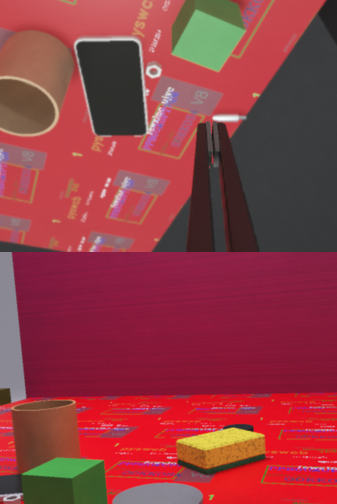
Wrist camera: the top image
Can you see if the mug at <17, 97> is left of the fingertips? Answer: yep
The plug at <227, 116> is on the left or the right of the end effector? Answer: right
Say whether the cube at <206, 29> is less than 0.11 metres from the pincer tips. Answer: nope
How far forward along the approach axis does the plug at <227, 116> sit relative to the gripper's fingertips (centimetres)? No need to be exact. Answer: 24 centimetres
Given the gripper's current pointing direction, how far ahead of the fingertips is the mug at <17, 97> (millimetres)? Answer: 209 millimetres
